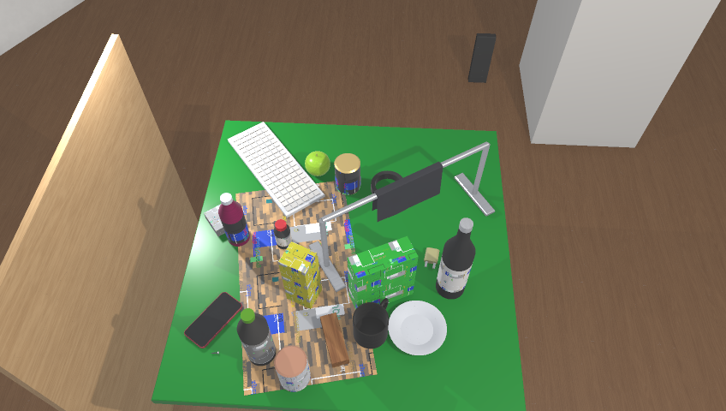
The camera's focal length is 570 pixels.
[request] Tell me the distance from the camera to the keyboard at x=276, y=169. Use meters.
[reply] 1.72 m
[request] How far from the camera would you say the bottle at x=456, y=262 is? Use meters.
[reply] 1.34 m
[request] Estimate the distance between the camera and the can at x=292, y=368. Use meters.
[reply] 1.28 m
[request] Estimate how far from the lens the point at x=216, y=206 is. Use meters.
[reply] 1.63 m
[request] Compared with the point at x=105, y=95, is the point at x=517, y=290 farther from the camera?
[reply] yes
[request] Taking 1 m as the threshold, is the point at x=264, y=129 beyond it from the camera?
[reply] yes
